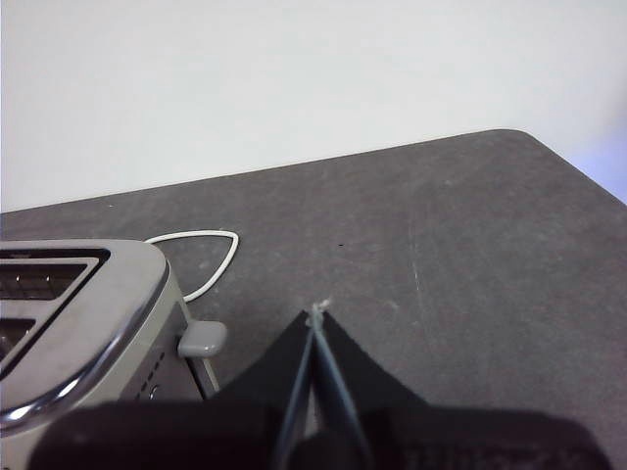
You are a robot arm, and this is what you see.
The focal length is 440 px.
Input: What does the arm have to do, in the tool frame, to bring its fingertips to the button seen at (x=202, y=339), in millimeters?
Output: left 79, down 100 and forward 135
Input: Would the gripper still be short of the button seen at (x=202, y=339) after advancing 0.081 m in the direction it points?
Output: Yes.
